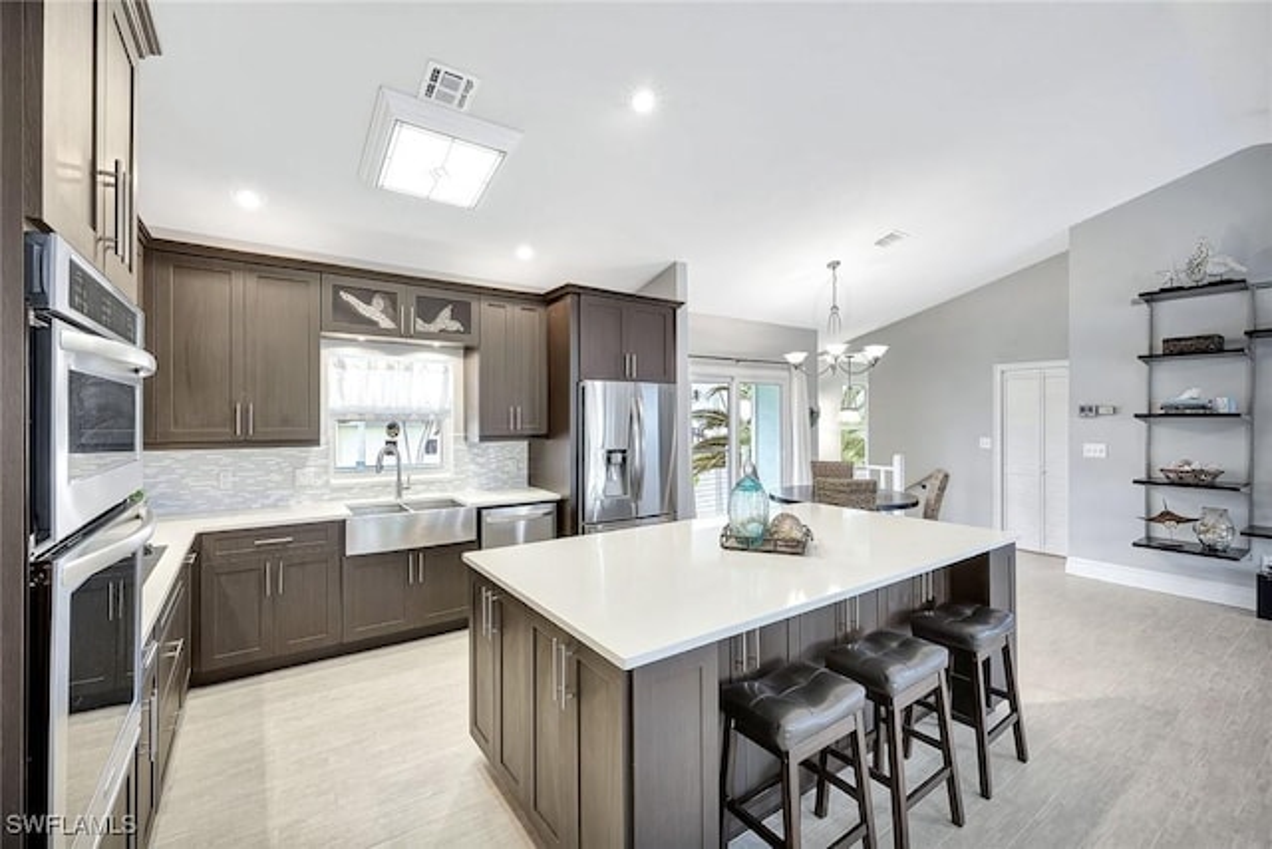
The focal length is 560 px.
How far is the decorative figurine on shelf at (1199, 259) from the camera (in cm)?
427.0
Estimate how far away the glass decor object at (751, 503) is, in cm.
230.5
